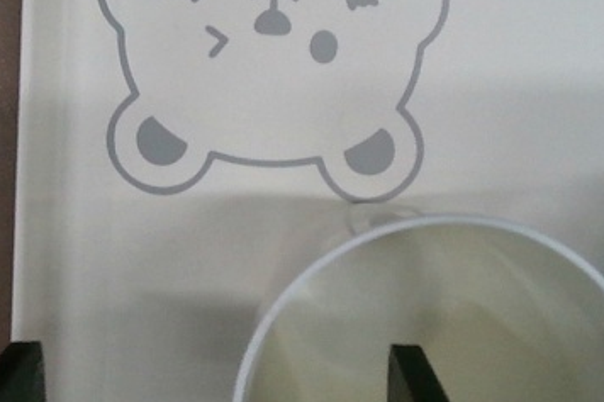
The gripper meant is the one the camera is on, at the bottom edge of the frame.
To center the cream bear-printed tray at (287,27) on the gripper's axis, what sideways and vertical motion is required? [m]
It's 0.019 meters to the right and 0.092 meters up in the gripper's frame.
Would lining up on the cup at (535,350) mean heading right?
yes
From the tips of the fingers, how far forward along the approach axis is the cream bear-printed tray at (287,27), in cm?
Something like 3.9 centimeters.
